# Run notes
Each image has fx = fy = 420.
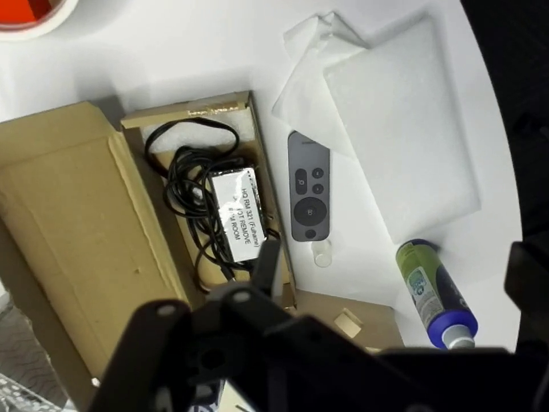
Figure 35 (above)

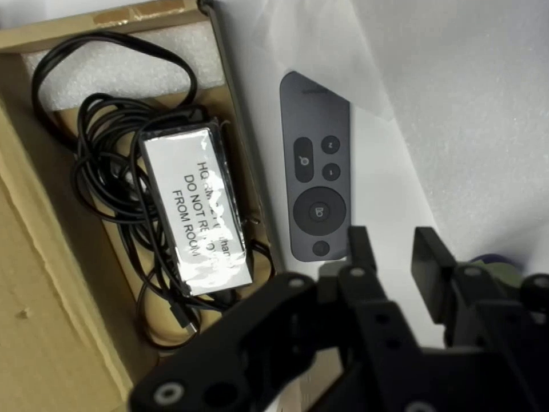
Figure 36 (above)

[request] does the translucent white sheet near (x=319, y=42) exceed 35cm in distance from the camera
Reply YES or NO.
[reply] NO
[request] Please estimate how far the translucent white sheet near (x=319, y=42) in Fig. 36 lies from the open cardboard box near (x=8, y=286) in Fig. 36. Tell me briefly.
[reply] Somewhere around 24.1cm.
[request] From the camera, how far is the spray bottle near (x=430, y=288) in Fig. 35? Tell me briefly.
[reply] 43.5cm from the camera.
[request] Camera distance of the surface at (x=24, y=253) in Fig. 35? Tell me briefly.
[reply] Approximately 40.6cm.
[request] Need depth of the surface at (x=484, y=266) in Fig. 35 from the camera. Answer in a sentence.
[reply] The surface at (x=484, y=266) in Fig. 35 sits about 53.6cm away.
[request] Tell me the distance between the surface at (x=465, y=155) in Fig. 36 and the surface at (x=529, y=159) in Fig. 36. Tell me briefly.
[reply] About 4.7cm.
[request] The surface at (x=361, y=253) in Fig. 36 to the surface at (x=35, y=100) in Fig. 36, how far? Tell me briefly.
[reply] About 22.2cm apart.
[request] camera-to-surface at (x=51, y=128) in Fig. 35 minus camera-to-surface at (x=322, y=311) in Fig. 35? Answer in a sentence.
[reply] My estimate is -15.5cm.
